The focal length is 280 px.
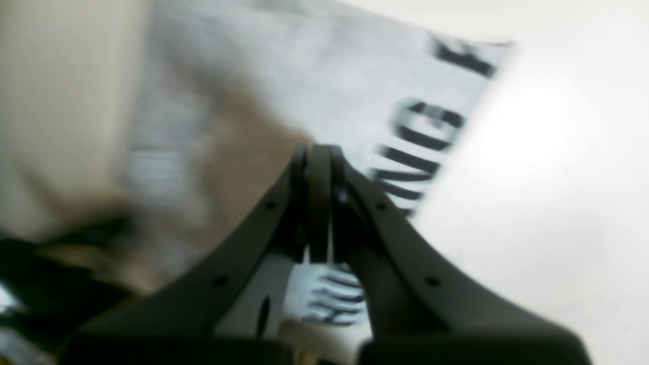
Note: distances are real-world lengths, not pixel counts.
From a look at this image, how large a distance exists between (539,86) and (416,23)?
74 mm

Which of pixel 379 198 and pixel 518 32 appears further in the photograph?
pixel 518 32

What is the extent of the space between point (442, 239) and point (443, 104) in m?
0.088

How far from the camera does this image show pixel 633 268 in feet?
0.535

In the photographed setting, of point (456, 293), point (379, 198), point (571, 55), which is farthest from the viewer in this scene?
point (571, 55)

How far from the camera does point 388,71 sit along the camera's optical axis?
16.4 centimetres

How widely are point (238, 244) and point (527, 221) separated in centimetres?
17.8

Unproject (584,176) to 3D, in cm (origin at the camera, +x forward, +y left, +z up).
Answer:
(15.7, -14.8, 0.4)

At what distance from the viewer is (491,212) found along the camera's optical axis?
0.175 m

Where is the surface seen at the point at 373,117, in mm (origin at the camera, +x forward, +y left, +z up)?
(173, -30, 40)

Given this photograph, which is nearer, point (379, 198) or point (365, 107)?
point (379, 198)

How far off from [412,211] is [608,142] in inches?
4.32

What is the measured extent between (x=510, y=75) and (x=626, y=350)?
0.195 meters

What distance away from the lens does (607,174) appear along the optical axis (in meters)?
0.154

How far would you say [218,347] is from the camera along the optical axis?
0.039m

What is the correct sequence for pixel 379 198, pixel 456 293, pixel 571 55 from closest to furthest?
pixel 456 293 → pixel 379 198 → pixel 571 55

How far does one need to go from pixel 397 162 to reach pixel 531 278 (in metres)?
0.115

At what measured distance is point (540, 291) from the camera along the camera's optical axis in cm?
18.0

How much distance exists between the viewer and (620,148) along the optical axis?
14.8 centimetres

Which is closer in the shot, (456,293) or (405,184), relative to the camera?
(456,293)

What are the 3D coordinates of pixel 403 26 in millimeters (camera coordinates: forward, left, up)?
(157, -45, 88)

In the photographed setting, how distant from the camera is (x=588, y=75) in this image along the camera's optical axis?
140mm

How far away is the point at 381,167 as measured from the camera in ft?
0.591
